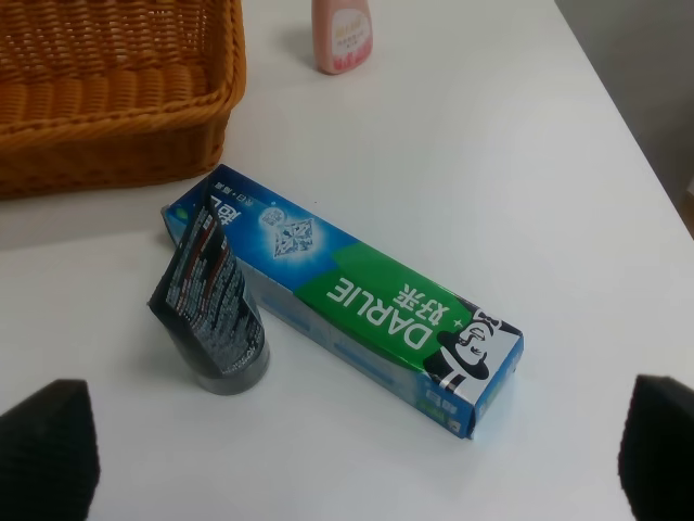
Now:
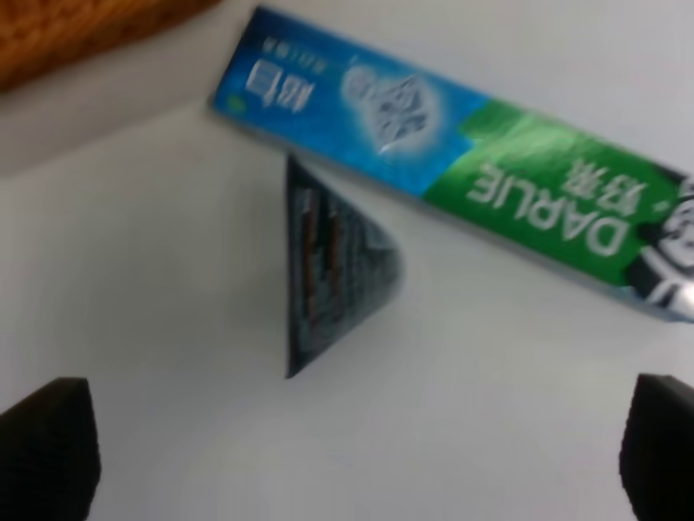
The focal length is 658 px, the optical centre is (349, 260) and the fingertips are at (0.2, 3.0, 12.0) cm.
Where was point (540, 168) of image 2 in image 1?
[379, 287]
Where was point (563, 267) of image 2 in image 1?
[385, 359]
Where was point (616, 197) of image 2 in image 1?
[427, 312]
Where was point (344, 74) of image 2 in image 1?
[264, 209]
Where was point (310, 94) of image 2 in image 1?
[236, 217]
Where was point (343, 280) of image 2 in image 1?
[215, 296]
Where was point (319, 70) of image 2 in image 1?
[248, 204]
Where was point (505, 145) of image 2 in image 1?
[359, 269]
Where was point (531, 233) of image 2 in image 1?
[366, 326]
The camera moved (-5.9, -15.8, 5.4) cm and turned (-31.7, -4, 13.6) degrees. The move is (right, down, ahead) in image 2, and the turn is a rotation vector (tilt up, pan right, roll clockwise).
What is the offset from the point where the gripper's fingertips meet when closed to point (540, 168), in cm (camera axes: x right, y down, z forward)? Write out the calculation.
Same point in image 1: (379, 287)
Lens distortion: small
With the camera's turn undone = (379, 287) rotated by (31.7, 4, -13.6) degrees = (392, -123)
Parallax in y = -123 − 168 = -291 px
Pixels from centre = -123 − 260 = -383 px
Depth = (focal length × move down − pixels from centre × move ahead) ÷ parallax = (658 × (-15.8) − (-383) × 5.4) ÷ (-291) = (-10396.4 − (-2068.2)) ÷ (-291) = -8328.2 ÷ (-291) = 28.6 cm
Right of the camera = (x − centre x) × depth ÷ focal length = (540 − 349) × 28.6 ÷ 658 = 8.3 cm
Down from the camera = (y − centre y) × depth ÷ focal length = (168 − 260) × 28.6 ÷ 658 = -4.0 cm
Offset = (right, down, depth) − fingertips = (8.3, -4.0, 28.6) − (0.2, 3.0, 12.0) = (8.1, -7.0, 16.6) cm
Between the fingers? no
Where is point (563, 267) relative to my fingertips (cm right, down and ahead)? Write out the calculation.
Same point in image 1: (385, 359)
Lens distortion: small
With the camera's turn undone = (385, 359) rotated by (31.7, 4, -13.6) degrees = (414, -37)
Parallax in y = -37 − 267 = -304 px
Pixels from centre = -37 − 260 = -297 px
Depth = (focal length × move down − pixels from centre × move ahead) ÷ parallax = (658 × (-15.8) − (-297) × 5.4) ÷ (-304) = (-10396.4 − (-1603.8)) ÷ (-304) = -8792.6 ÷ (-304) = 28.9 cm
Right of the camera = (x − centre x) × depth ÷ focal length = (563 − 349) × 28.9 ÷ 658 = 9.4 cm
Down from the camera = (y − centre y) × depth ÷ focal length = (267 − 260) × 28.9 ÷ 658 = 0.3 cm
Offset = (right, down, depth) − fingertips = (9.4, 0.3, 28.9) − (0.2, 3.0, 12.0) = (9.2, -2.7, 16.9) cm
Between the fingers? no
